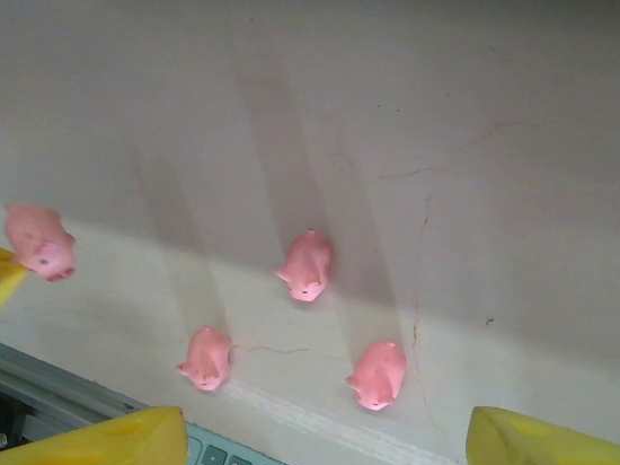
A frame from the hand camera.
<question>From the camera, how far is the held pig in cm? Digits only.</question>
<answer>24.9</answer>
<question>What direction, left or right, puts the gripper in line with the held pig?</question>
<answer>left</answer>
